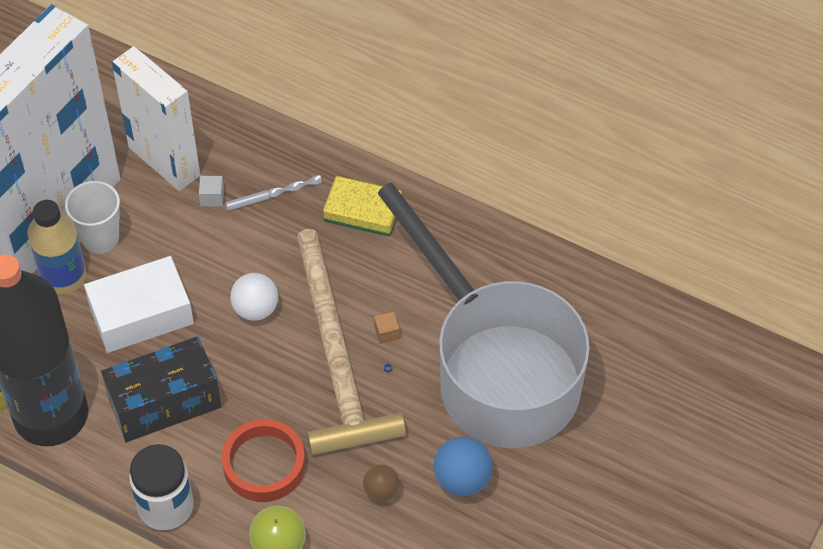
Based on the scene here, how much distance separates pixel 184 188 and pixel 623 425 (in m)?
0.628

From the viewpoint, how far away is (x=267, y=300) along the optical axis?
7.595ft

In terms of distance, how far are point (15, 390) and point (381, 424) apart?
0.413 meters

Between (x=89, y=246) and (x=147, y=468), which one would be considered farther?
(x=89, y=246)

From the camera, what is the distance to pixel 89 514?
9.689 ft

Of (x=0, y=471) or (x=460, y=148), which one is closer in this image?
(x=0, y=471)

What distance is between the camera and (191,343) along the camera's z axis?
7.397 ft

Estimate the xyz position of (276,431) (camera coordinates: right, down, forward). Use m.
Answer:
(-0.155, 0.180, 2.253)

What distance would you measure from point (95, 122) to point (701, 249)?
1231 millimetres

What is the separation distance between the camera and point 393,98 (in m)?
3.383

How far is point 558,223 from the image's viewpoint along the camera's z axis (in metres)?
3.242

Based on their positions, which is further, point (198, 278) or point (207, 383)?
point (198, 278)

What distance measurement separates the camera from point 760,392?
2.300 m

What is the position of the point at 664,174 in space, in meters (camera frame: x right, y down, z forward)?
(0.425, -0.168, 3.296)

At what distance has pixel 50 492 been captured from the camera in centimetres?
297.2

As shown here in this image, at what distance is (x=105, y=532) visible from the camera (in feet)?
9.636

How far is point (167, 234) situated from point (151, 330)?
5.90 inches
